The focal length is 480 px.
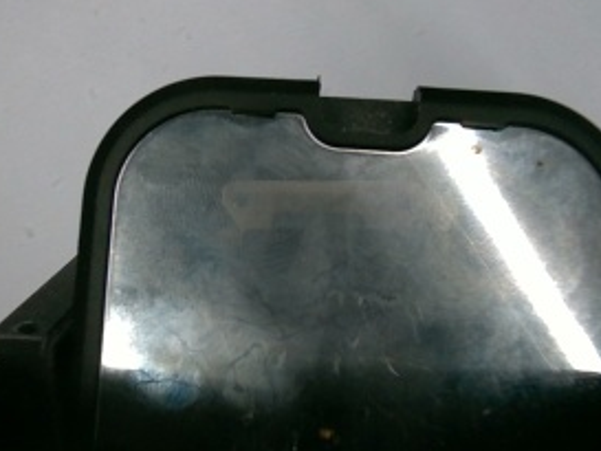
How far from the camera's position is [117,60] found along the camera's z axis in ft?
0.63

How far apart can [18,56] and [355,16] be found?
0.14 metres

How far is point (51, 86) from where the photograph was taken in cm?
19.0

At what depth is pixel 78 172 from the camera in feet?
0.60

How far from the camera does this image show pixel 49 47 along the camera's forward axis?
0.19m

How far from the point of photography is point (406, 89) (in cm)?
19.5

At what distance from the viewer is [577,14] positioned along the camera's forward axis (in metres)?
0.20

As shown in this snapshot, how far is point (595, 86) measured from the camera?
0.641 feet

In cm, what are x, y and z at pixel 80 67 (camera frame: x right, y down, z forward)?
(-9.0, -6.5, 19.2)

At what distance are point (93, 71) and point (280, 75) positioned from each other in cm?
7.7

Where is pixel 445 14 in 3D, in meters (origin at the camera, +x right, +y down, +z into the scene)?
(0.060, -0.088, 0.202)

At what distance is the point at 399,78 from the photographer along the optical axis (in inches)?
7.71

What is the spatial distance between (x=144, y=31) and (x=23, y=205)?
0.09m

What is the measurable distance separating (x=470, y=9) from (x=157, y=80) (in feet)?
0.44

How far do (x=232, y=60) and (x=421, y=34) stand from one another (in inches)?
3.11

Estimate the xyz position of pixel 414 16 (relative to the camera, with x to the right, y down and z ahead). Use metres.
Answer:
(0.048, -0.087, 0.202)

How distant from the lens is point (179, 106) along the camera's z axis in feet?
0.23
